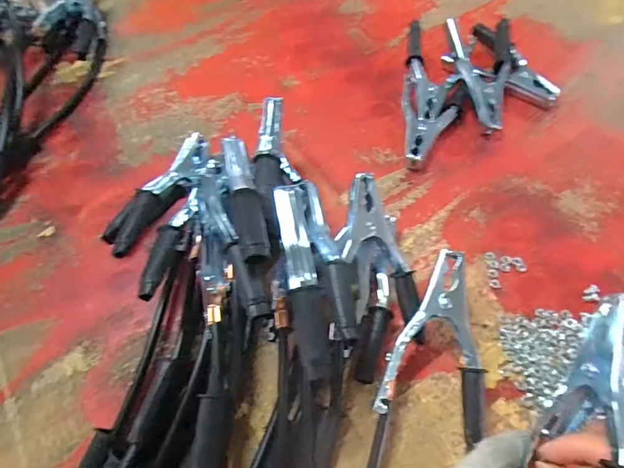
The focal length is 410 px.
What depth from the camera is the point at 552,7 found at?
1.967 ft

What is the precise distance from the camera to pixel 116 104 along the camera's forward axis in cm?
53.9

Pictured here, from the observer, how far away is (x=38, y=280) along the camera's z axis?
40.5cm

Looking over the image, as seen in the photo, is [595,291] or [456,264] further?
[595,291]

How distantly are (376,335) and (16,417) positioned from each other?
1.013 ft

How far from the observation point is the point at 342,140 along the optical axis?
47.9 centimetres

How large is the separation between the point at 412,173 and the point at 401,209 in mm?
47

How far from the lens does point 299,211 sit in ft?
1.090

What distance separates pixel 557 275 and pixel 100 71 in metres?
0.618

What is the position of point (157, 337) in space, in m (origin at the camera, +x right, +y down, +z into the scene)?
(-0.137, 0.092, 0.368)

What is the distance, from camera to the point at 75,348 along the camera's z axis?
1.220 ft

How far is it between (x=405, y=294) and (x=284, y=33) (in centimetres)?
42.8

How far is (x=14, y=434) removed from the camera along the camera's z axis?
0.341 metres

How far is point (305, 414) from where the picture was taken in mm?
308

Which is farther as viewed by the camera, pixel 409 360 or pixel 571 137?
pixel 571 137

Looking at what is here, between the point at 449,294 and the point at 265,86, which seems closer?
the point at 449,294

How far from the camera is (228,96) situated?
53.3cm

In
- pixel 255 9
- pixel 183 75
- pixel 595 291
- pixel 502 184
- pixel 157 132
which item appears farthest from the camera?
pixel 255 9

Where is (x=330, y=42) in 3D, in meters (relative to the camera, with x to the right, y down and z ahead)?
(0.026, -0.268, 0.577)

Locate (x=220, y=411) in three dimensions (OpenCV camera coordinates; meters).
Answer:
(-0.067, 0.130, 0.303)

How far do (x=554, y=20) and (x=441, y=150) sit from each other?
1.011 feet

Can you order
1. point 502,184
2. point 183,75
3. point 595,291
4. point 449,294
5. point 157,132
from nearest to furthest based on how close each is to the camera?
1. point 449,294
2. point 595,291
3. point 502,184
4. point 157,132
5. point 183,75

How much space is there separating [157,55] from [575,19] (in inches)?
23.04
